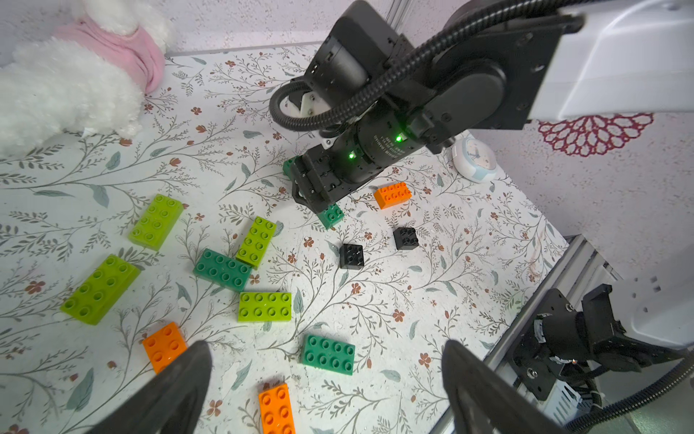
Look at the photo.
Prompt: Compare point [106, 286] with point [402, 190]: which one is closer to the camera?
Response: point [106, 286]

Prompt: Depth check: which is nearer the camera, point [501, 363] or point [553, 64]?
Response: point [553, 64]

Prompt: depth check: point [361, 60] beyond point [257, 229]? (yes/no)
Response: no

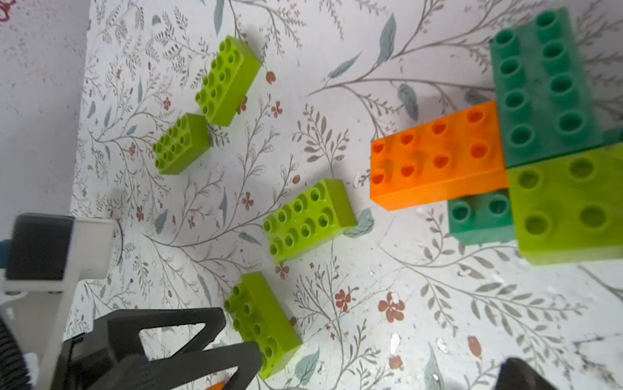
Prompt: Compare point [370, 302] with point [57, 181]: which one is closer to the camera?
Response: point [370, 302]

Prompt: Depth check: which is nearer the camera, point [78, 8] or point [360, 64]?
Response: point [360, 64]

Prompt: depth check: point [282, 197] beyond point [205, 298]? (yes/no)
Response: no

